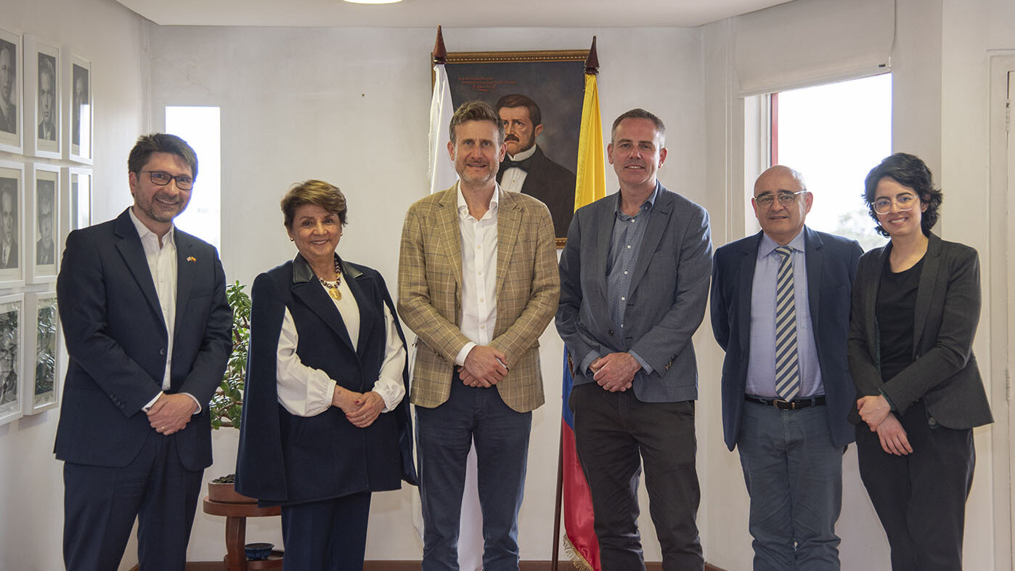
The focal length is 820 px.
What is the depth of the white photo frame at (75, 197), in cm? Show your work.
Opposite edges: (76, 167), (76, 229)
Physical size: about 27.5 cm
Size in the image = 229 - 167 = 62 px
Distance = focal length * physical size / size in the image = 820 * 27.5 / 62 = 363.7 cm
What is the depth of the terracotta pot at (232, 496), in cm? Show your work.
Opposite edges: (206, 498), (256, 500)
Physical size: about 24.0 cm
Size in the image = sqrt((256 - 206)^2 + (500 - 498)^2) = 50 px
Distance = focal length * physical size / size in the image = 820 * 24.0 / 50 = 393.6 cm
